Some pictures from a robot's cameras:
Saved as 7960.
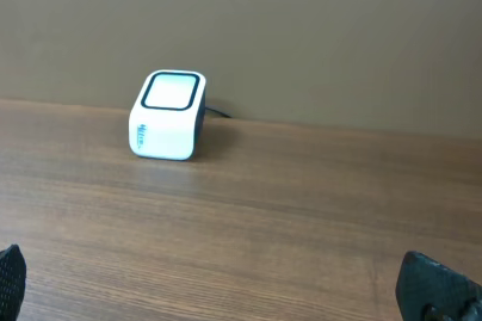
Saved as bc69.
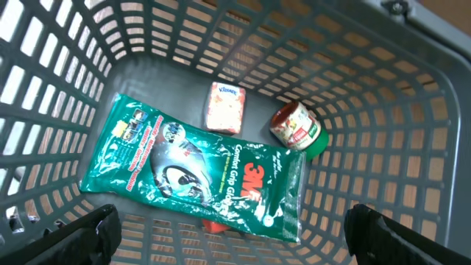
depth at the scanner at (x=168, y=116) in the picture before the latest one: 19.8 inches
